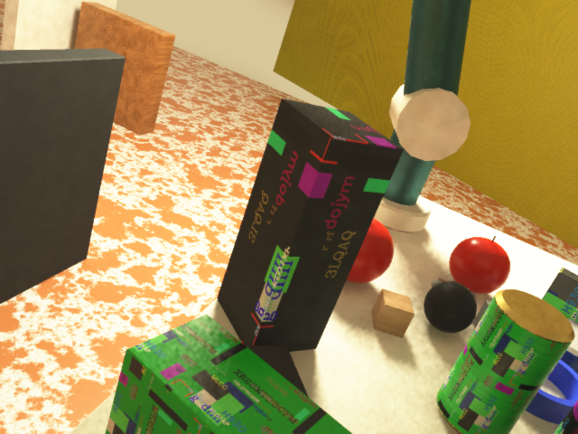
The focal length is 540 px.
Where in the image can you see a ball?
(450, 306)

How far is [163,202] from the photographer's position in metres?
2.335

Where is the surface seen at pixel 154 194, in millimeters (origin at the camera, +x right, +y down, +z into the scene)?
(-594, -98, 2371)

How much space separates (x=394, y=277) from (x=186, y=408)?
0.448 meters

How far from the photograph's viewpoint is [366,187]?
16.48 inches

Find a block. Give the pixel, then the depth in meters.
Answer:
(392, 313), 0.550 meters

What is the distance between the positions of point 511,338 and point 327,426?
7.73 inches

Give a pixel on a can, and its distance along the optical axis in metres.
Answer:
(504, 363), 0.423 metres

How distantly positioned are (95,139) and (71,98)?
187 mm

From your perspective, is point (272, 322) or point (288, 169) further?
point (272, 322)

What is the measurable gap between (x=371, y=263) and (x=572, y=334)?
0.222m

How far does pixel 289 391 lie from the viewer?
308 mm

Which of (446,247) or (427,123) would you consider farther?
(446,247)

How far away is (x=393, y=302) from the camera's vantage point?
55.6 centimetres

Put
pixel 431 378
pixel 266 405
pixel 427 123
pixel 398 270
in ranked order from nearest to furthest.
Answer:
1. pixel 266 405
2. pixel 431 378
3. pixel 398 270
4. pixel 427 123

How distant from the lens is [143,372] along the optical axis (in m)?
0.292

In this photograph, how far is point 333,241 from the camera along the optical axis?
434mm

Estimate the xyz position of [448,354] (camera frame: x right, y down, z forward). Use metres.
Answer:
(0.168, 0.145, 0.563)

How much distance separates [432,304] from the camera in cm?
58.2

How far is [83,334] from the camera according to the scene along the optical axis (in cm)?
148.6

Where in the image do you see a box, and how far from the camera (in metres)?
(304, 224), 0.409 metres
